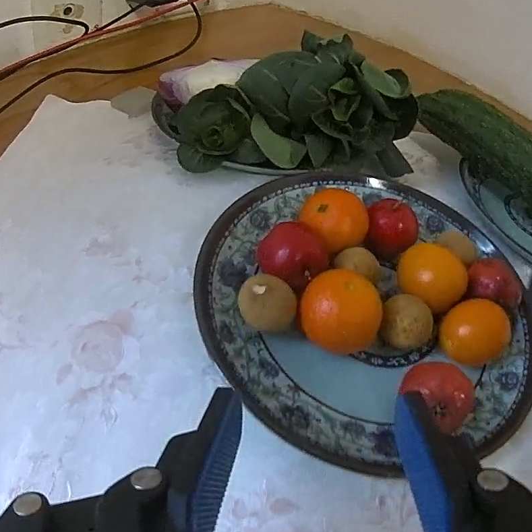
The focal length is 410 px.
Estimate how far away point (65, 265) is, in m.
0.18
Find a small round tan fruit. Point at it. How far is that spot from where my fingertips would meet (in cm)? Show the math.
Where the fingertips would meet: at (315, 401), depth ≈ 13.1 cm
Small round tan fruit: at (266, 300), depth ≈ 16.5 cm
Forward = object depth − fingertip depth = 16.5 − 13.1 = 3.4 cm
Right of the fingertips ≈ -2.0 cm
Down from the fingertips ≈ -3.2 cm
Straight-line distance = √(forward² + right² + down²) = √(3.4² + (-2.0)² + (-3.2)²) = 5.1 cm
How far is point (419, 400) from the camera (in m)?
0.11
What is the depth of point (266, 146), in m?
0.22
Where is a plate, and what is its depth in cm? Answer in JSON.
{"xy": [330, 404], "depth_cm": 16.5}
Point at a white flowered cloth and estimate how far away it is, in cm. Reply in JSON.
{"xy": [49, 361], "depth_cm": 15.1}
